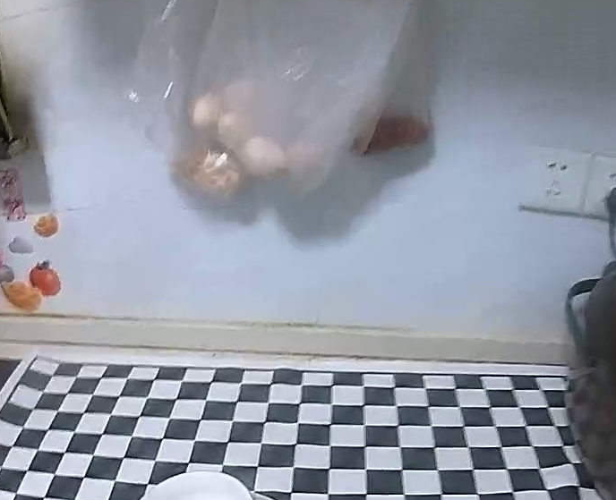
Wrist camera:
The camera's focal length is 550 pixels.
Q1. Work out how far pixel (533, 366) is from pixel (92, 75). (Unit: m) Roughly is fine. Tell me briefly.
A1. Around 0.77 m.

Q2. I'm checking: pixel (533, 366) further than 0.4 m from the camera? Return a boolean.
A2. True

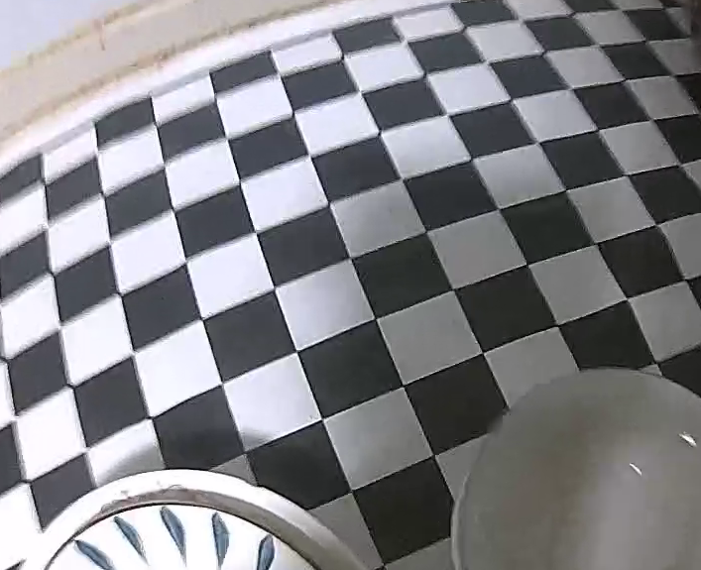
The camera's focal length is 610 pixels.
Q3. Work out how far pixel (190, 392) is from pixel (222, 400). (Unit: m) Roughly is fine. Tell me briefly.
A3. Around 0.02 m.

Q4. I'm checking: pixel (222, 400) further than 0.75 m from the camera? Return a boolean.
A4. False

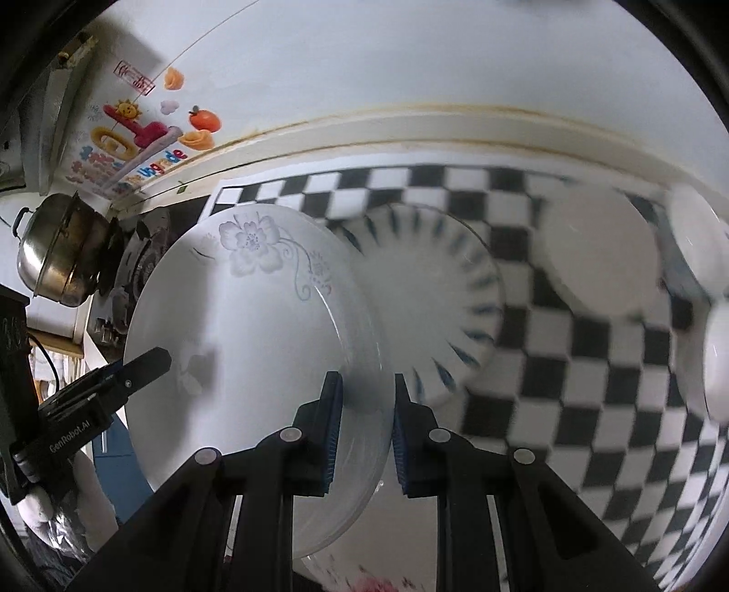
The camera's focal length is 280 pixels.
Q5. Work out how far pixel (252, 358) is from pixel (403, 159). (Unit: m) Roughly is fine. Tell me briefly.
A5. Around 0.27 m.

Q6. I'm checking: pixel (254, 246) further than 0.3 m from the camera? Return a boolean.
A6. False

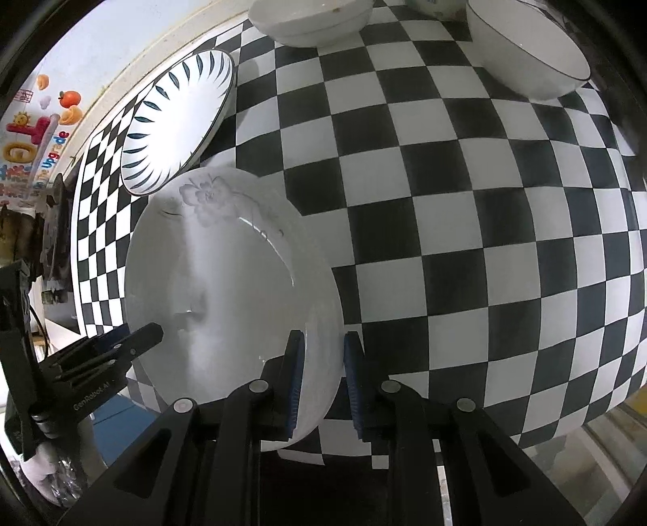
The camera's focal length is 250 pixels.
Q7. Work out how far pixel (254, 274) is from pixel (162, 377). (Unit: m) Roughly is fine. Tell me briefly.
A7. Around 0.13 m.

Q8. I'm checking: pixel (329, 111) further than 0.4 m from the camera? Return a boolean.
A8. False

